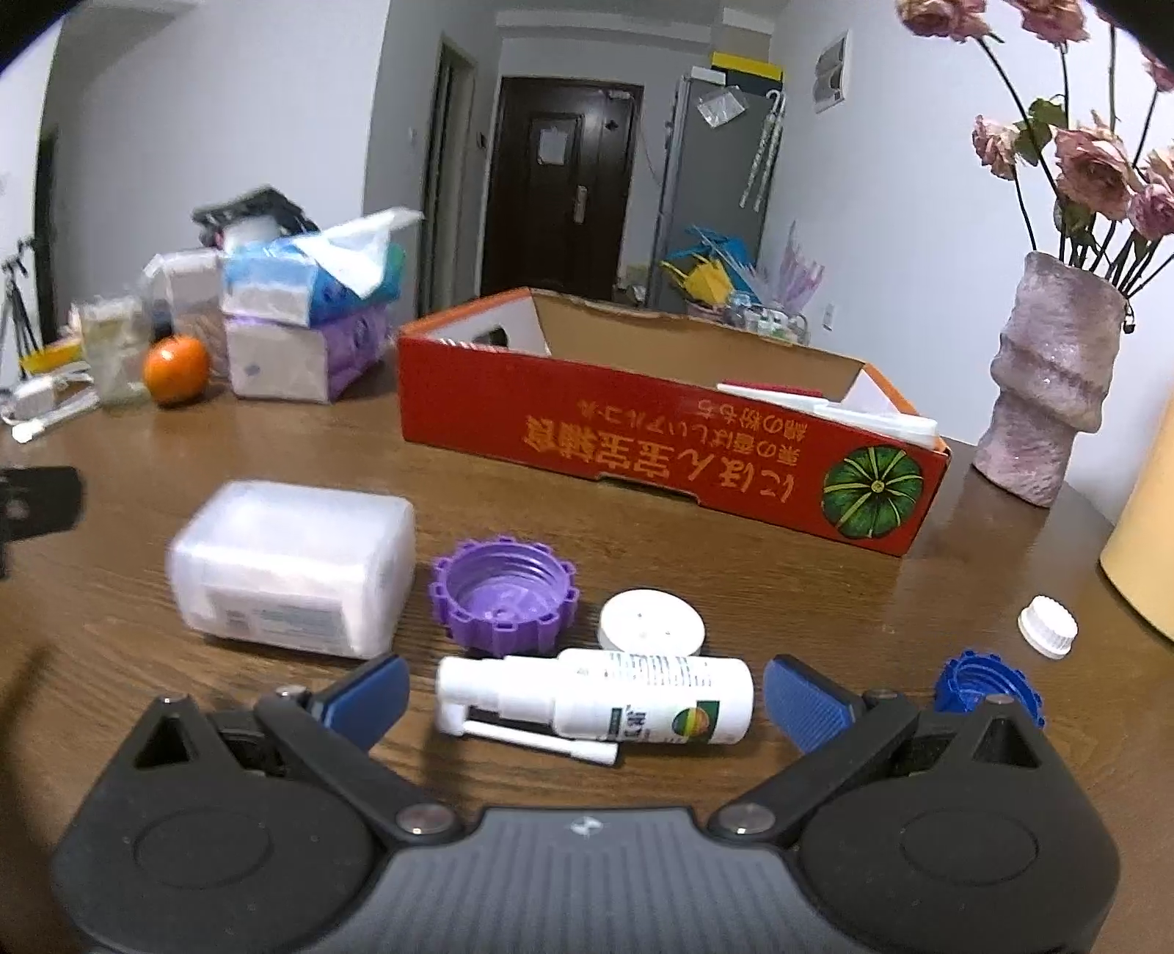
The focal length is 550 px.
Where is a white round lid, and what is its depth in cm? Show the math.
Position in the image: (652, 623)
Edge pixels: (598, 620), (705, 624)
Size in pixels = sqrt((705 - 598)^2 + (624 - 620)^2) = 107 px
Actual size ≈ 4.1 cm
Depth = focal length * actual size / size in pixels = 550 * 4.1 / 107 = 21.1 cm
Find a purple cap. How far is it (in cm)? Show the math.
Position in the image: (503, 591)
Edge pixels: (431, 599), (579, 592)
Size in pixels = sqrt((579 - 431)^2 + (599 - 592)^2) = 148 px
Actual size ≈ 5.3 cm
Depth = focal length * actual size / size in pixels = 550 * 5.3 / 148 = 19.7 cm
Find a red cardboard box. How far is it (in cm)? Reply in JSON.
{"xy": [660, 439], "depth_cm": 28.6}
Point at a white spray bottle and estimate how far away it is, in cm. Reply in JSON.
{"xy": [600, 702], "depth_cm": 15.1}
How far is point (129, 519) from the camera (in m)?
0.222
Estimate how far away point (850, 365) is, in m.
0.435
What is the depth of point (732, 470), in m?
0.285
